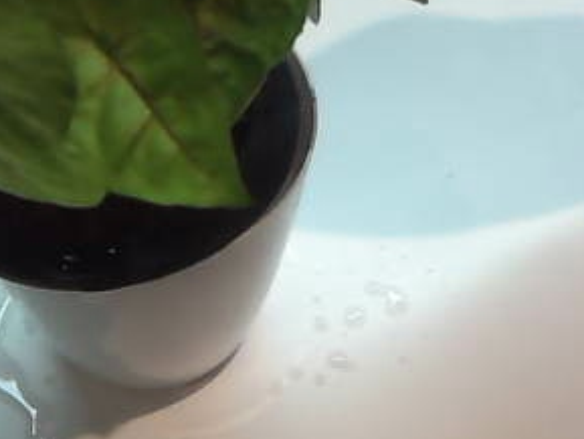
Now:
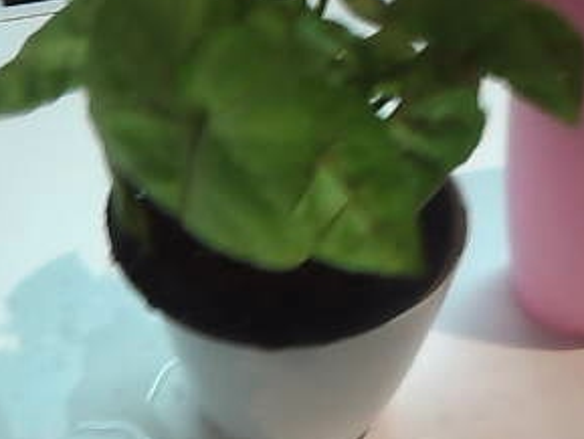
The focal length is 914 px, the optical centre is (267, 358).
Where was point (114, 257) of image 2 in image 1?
out of view
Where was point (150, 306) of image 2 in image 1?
out of view
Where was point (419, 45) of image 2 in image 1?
out of view
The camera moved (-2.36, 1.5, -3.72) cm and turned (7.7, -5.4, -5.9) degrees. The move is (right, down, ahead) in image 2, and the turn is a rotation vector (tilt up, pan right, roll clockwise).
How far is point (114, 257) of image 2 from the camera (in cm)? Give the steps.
In image 1: out of view, so can't triangulate
Estimated depth ~ 33.8 cm
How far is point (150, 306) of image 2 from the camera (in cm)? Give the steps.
In image 1: out of view, so can't triangulate
Estimated depth ~ 32.7 cm
